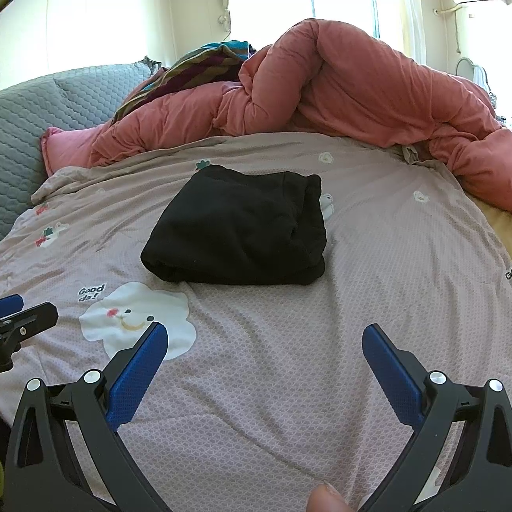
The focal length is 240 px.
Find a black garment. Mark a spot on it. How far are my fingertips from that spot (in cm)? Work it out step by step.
Where the fingertips would meet: pixel (266, 326), depth: about 12.9 cm
Black garment: pixel (243, 232), depth: about 24.3 cm
Forward = object depth - fingertip depth = 24.3 - 12.9 = 11.4 cm
Right of the fingertips: about -2.2 cm
Down from the fingertips: about -6.3 cm
Straight-line distance = sqrt(forward^2 + right^2 + down^2) = sqrt(11.4^2 + (-2.2)^2 + (-6.3)^2) = 13.2 cm
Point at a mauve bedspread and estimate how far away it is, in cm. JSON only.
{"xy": [385, 275], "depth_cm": 23.6}
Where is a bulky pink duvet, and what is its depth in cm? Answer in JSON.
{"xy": [366, 102], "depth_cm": 44.2}
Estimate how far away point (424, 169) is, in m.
0.455
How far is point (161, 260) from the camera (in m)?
0.238
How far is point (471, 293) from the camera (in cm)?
19.3
